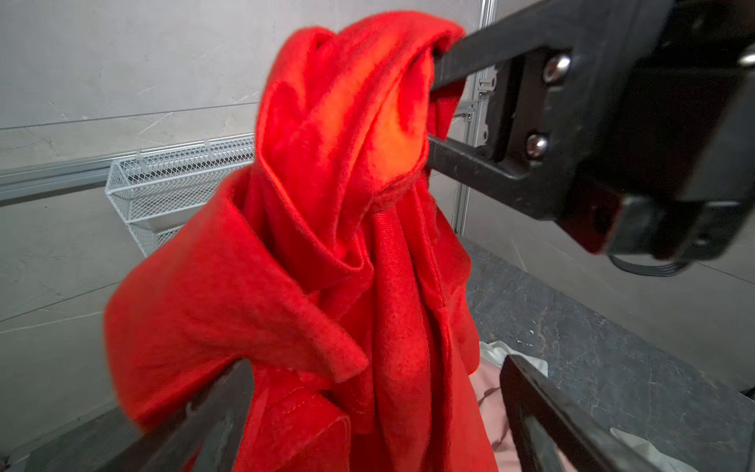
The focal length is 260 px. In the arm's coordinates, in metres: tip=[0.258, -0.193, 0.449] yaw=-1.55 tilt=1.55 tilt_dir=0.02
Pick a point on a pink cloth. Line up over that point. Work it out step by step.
Pink cloth: pixel (486, 377)
Where the gripper would land: below the image
Error right in the image ≈ 0.166 m
Error up in the image ≈ 0.209 m
Image right, in the arm's axes = (cos(yaw), sin(yaw)) = (cos(-1.55), sin(-1.55)) = (0.021, -1.000)
Image up, in the arm's axes = (-sin(yaw), cos(yaw)) = (1.000, 0.021)
Move = error right × image right + error up × image up = 0.166 × (0.021, -1.000) + 0.209 × (1.000, 0.021) = (0.212, -0.162) m
Target = tip + move = (0.258, -0.193) + (0.212, -0.162) = (0.470, -0.355) m
Length of the move = √(0.212² + (-0.162)²) = 0.267 m
Lined up already (within 0.02 m)? 0.267 ≥ 0.02, so no
